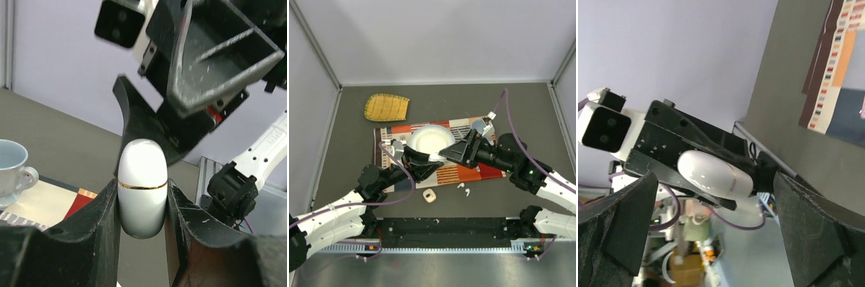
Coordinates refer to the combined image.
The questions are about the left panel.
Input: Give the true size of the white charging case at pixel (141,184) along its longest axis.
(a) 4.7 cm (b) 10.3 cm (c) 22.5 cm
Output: (a) 4.7 cm
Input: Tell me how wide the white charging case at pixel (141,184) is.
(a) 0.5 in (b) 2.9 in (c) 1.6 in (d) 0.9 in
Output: (d) 0.9 in
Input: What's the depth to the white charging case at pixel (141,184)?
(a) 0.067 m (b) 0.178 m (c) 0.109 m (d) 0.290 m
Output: (c) 0.109 m
